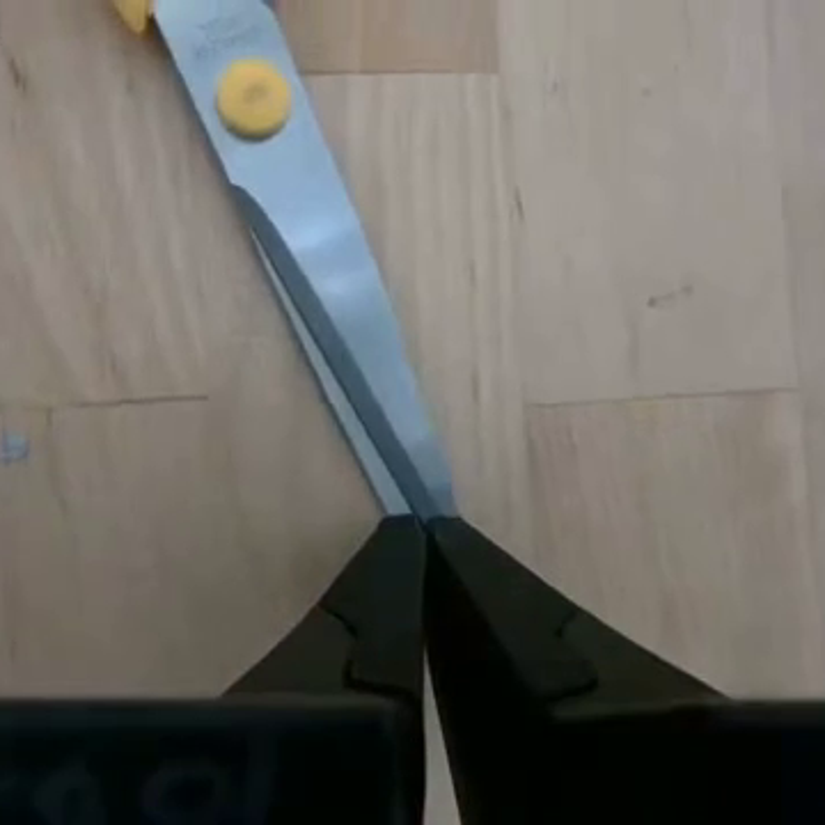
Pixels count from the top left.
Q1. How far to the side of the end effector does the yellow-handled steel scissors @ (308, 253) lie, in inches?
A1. 0.6 inches to the left

